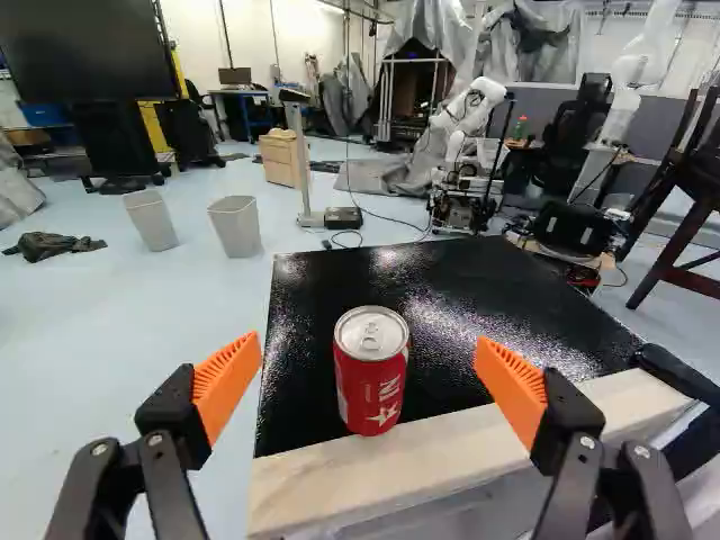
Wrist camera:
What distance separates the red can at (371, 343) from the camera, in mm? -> 188 millimeters, roughly.
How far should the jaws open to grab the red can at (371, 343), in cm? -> 5.1 centimeters, roughly.
